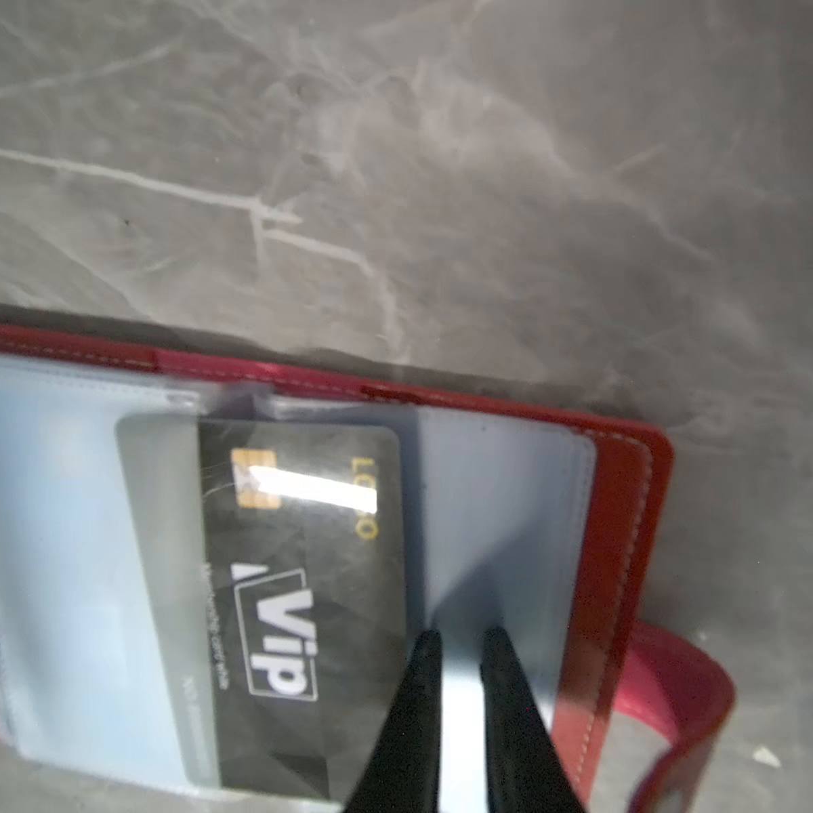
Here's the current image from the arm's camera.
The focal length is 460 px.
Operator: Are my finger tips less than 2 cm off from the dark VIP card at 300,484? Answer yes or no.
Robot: no
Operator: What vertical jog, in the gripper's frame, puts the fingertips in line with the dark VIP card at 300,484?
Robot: up 3.5 cm
